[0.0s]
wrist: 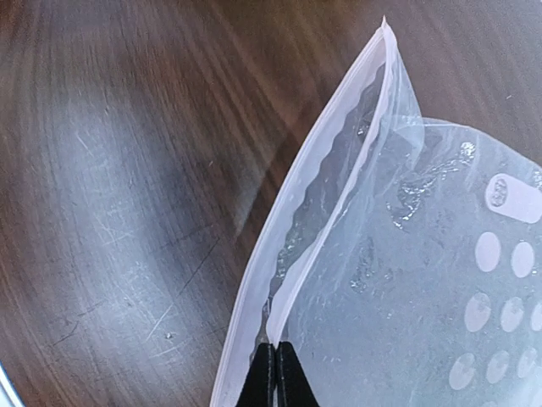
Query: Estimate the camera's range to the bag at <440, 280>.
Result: 15.7 cm
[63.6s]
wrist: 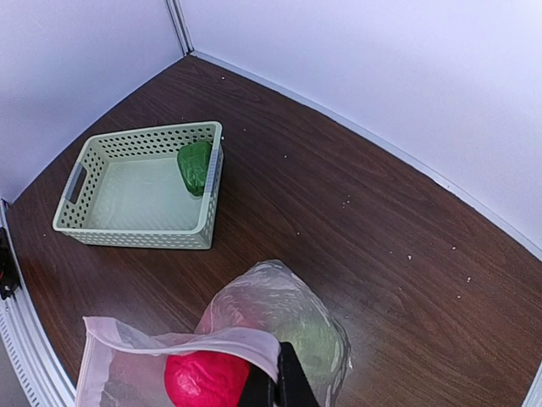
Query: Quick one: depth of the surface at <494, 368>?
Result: 30.0 cm
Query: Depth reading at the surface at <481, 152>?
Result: 38.7 cm
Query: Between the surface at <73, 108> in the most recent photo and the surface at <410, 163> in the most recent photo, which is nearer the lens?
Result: The surface at <410, 163> in the most recent photo
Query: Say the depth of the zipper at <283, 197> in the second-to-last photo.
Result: 15.3 cm
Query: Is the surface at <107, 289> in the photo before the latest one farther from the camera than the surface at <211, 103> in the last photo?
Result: No
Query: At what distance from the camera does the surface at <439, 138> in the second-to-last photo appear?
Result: 16.7 cm
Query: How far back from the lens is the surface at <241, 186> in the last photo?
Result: 49.9 cm
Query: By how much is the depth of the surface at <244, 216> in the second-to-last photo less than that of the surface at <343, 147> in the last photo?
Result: 37.6 cm
